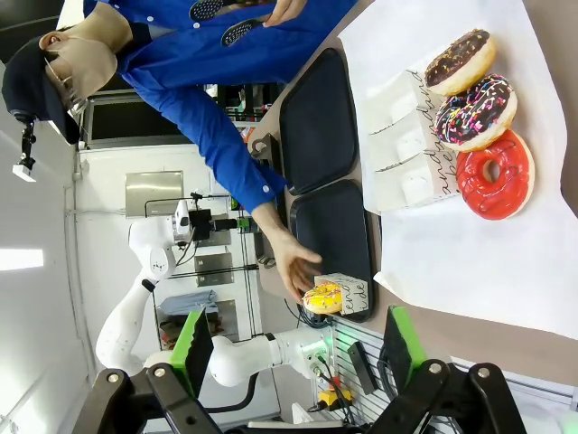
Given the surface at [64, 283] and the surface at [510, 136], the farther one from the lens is the surface at [64, 283].
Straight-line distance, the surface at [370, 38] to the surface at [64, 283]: 4098 mm.
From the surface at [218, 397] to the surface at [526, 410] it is 4077 mm.
